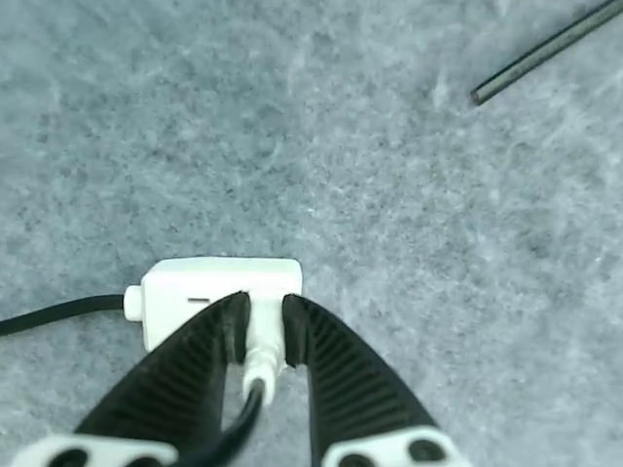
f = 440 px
the surface at (x=541, y=86) z distance from camera: 7 in.
the small white two-prong plug located at (x=261, y=345) camera distance: 5 in.
the surface at (x=329, y=344) depth (from camera): 4 in.
the surface at (x=392, y=427) depth estimate: 3 in.
the surface at (x=377, y=423) depth from viewpoint: 3 in.
the surface at (x=150, y=449) depth from viewpoint: 3 in.
